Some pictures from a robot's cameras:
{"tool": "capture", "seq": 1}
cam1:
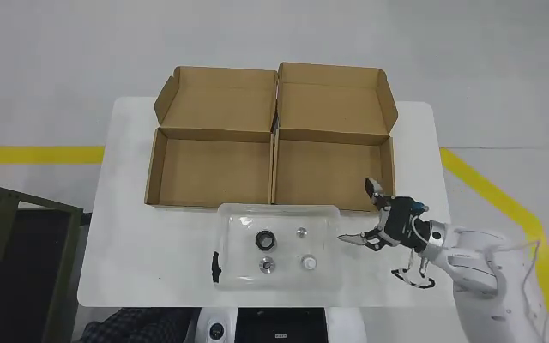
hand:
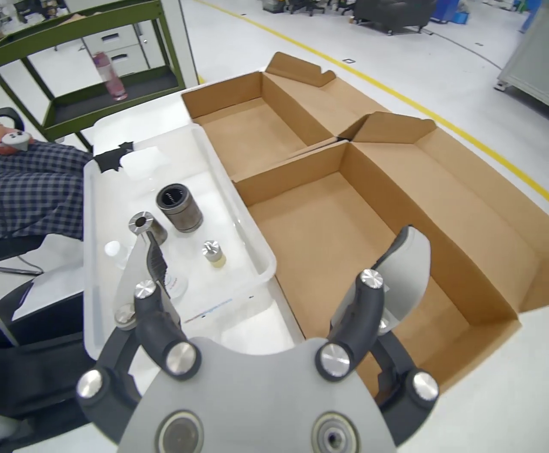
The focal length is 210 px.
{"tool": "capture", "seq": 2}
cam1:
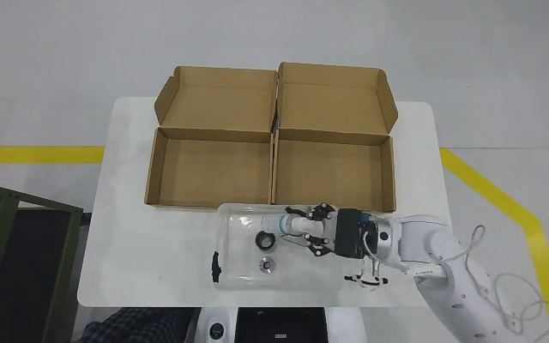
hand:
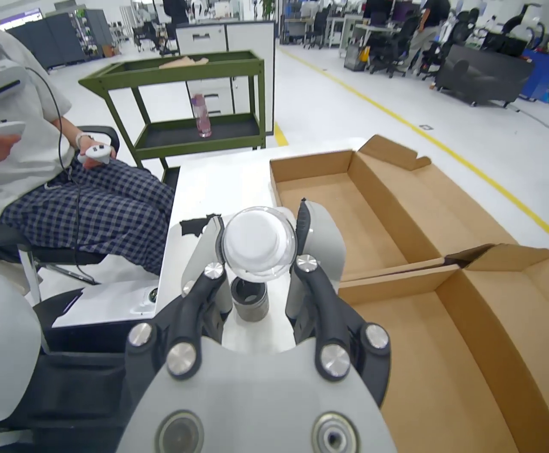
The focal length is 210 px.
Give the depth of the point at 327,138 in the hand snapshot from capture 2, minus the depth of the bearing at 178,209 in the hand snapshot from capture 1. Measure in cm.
166.9 cm
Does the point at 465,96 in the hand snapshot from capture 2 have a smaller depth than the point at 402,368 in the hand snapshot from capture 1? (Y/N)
N
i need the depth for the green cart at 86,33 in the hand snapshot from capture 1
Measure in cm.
about 65.3 cm
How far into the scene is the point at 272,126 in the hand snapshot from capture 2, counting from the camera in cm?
about 202.9 cm
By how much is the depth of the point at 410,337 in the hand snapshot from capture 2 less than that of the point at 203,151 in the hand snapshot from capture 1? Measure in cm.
9.6 cm
